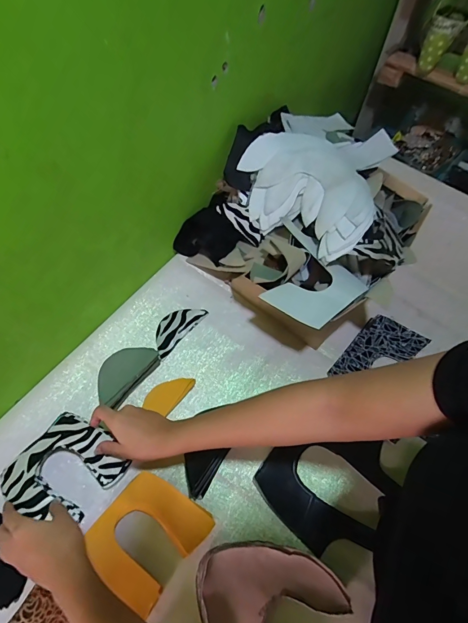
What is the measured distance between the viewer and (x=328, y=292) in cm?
54.7

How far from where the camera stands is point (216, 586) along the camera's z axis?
428mm

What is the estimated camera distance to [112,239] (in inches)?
20.73

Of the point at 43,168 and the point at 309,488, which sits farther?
the point at 309,488

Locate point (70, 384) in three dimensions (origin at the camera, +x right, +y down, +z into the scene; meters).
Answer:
(-0.271, 0.122, 0.570)

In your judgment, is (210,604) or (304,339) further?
(304,339)

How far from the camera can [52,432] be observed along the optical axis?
0.496 meters

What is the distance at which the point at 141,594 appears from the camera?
419 millimetres

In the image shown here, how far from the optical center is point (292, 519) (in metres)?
0.488

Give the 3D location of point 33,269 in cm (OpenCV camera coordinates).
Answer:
(-24.8, -5.0, 43.2)

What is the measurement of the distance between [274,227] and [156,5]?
1.115ft

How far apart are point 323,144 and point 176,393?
515 millimetres

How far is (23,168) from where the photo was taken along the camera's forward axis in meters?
0.364

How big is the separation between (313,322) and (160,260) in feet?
1.098

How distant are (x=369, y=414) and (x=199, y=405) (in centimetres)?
29.5

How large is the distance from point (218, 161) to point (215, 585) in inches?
25.46

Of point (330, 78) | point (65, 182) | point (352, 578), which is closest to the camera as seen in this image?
point (65, 182)

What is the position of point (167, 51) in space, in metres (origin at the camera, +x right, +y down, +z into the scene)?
(-0.086, -0.333, 0.471)

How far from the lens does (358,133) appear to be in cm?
118.8

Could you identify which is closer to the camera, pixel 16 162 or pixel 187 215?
pixel 16 162

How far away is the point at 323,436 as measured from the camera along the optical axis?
382mm

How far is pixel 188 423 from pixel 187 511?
12.8cm

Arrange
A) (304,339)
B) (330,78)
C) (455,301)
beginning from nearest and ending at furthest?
(304,339) → (455,301) → (330,78)
